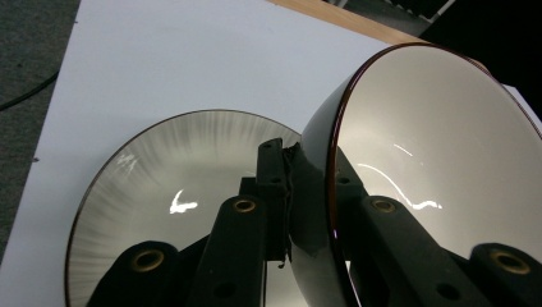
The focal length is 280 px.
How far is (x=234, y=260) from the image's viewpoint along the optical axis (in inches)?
2.16

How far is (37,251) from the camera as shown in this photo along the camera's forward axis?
143mm

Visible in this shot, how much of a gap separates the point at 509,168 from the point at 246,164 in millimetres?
160

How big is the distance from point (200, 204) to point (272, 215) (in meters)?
0.118

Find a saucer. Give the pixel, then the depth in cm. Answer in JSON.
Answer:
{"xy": [173, 192], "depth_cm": 18.2}

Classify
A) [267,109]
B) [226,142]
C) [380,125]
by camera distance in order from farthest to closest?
[267,109] > [226,142] > [380,125]

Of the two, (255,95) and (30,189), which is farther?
(255,95)

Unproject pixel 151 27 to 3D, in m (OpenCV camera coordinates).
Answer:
(-0.109, -0.115, 0.251)

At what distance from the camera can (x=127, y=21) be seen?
24.2 cm

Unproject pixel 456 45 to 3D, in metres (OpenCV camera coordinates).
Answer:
(0.919, -0.536, 1.361)

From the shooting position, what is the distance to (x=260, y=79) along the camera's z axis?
276mm

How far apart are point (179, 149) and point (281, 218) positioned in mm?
127

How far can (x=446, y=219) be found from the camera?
6.40 inches

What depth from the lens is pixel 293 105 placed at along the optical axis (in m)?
0.278

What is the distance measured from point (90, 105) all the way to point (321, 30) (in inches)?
11.90

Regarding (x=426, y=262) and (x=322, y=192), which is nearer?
(x=426, y=262)

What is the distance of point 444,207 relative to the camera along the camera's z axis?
0.539 feet

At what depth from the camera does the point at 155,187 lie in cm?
17.5

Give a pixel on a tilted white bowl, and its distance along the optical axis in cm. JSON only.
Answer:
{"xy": [441, 178], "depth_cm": 16.5}
